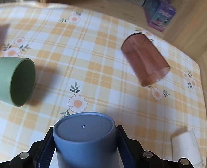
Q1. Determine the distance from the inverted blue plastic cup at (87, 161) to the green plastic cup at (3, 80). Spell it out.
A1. fourteen centimetres

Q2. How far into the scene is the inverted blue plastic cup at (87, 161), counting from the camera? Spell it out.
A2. eight centimetres

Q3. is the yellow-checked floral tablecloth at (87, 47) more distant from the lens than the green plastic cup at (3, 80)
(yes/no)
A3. yes

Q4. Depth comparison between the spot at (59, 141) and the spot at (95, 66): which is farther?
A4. the spot at (95, 66)

